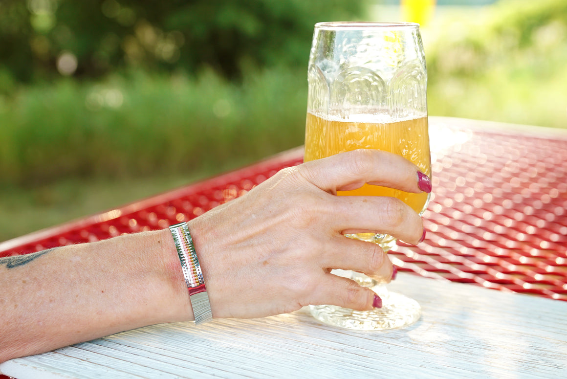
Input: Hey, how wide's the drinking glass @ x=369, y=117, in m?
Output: It's about 0.070m across.
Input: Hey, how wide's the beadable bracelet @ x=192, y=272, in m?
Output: It's about 0.010m across.
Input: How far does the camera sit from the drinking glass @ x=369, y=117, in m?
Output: About 0.512m.
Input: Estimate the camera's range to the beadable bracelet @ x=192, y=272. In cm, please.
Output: 49.9cm from the camera.
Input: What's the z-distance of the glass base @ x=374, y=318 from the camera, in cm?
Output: Maybe 52.6cm.
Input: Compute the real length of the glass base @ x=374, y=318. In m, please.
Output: Approximately 0.063m.
